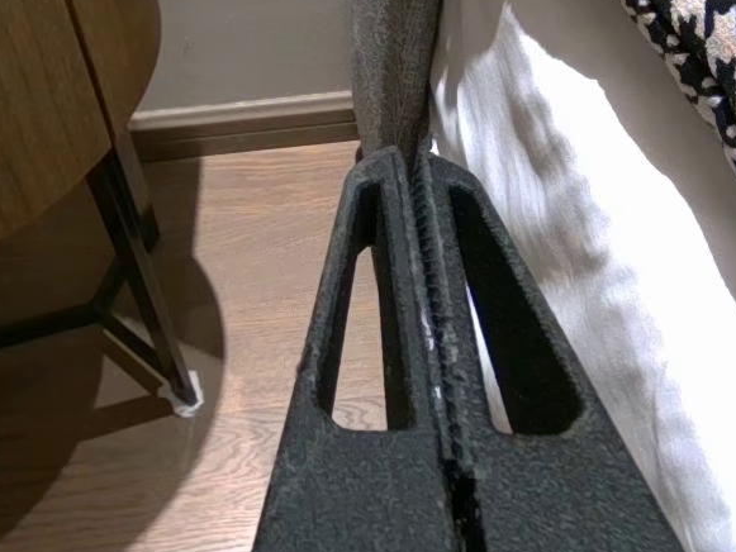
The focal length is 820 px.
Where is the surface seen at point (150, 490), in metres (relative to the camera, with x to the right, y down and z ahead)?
(-0.217, 0.210, 0.813)

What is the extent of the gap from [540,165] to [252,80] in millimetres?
670

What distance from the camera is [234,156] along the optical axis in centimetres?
105.8

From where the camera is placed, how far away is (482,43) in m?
0.435

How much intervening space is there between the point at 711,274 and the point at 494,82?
0.610ft

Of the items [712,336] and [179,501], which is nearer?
[712,336]

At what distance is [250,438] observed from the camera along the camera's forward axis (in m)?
0.847

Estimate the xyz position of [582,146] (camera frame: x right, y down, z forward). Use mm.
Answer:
(84, -52, 322)

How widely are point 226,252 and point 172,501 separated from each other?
303 mm

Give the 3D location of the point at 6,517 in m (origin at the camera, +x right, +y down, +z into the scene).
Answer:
(-0.355, 0.235, 0.798)

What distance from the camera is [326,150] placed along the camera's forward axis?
1068 millimetres

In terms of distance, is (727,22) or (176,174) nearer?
(727,22)

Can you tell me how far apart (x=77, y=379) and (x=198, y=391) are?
5.44 inches

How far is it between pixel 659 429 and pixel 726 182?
8.7cm

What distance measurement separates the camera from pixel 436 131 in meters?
0.593

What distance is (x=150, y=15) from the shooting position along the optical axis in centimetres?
50.1

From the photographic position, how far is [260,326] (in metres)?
0.923

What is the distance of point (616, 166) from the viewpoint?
308 millimetres

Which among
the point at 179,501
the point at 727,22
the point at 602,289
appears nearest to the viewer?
the point at 727,22

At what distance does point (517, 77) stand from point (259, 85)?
0.642m

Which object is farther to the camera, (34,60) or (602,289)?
(34,60)

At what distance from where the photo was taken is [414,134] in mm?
655

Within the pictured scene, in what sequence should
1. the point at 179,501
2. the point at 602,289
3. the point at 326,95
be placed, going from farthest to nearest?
the point at 326,95
the point at 179,501
the point at 602,289
